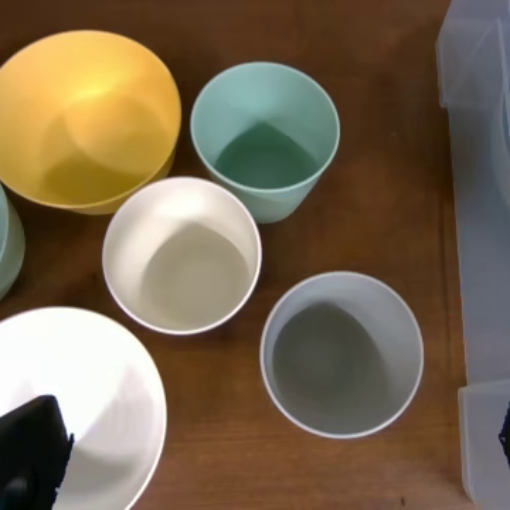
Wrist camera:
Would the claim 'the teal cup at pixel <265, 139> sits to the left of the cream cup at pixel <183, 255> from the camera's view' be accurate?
no

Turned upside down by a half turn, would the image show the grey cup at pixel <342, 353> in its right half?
no

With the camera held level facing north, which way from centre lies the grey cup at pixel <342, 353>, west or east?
east

